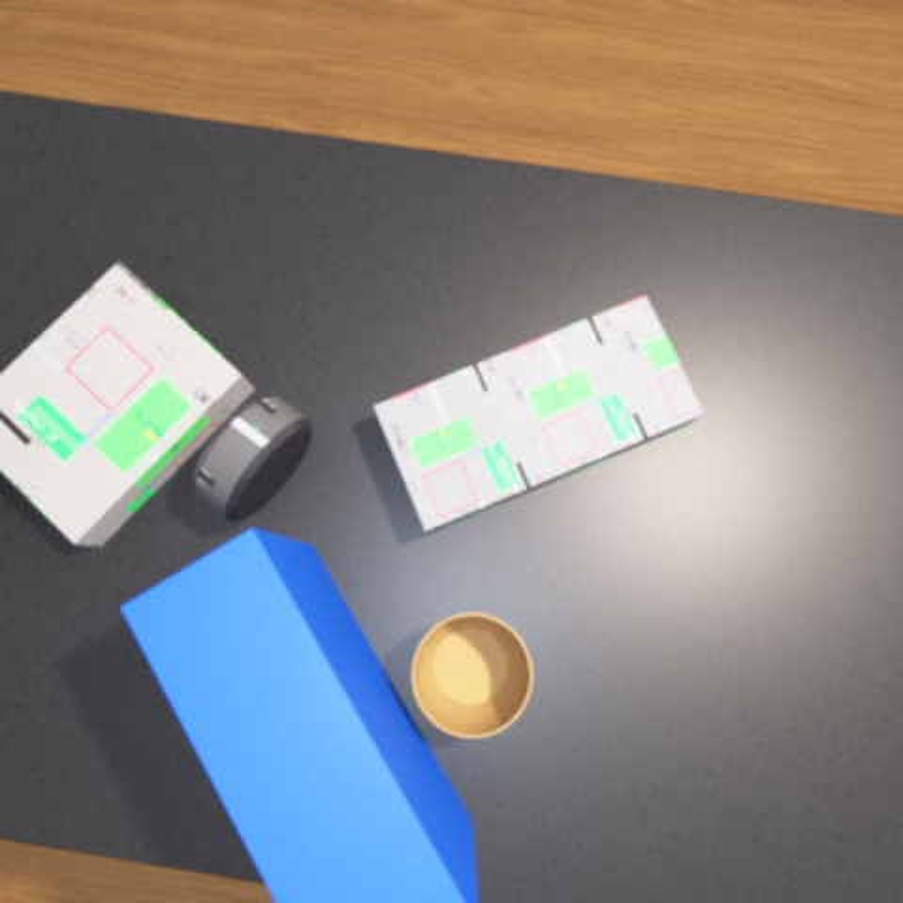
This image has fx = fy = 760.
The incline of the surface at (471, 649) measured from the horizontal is 0 degrees.
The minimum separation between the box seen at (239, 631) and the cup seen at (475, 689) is 0.015 meters.
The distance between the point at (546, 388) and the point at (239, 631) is 0.261 meters.
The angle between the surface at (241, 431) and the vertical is 77 degrees.
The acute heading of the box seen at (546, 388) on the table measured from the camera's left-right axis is 23 degrees.
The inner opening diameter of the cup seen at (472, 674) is 0.073 meters.
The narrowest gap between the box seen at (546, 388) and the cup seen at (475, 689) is 0.058 meters.
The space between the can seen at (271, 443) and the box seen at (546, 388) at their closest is 0.044 meters.
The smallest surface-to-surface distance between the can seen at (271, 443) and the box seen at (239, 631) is 0.035 meters.
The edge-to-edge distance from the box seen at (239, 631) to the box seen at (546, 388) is 0.074 meters.
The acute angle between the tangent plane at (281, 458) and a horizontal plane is 90 degrees.
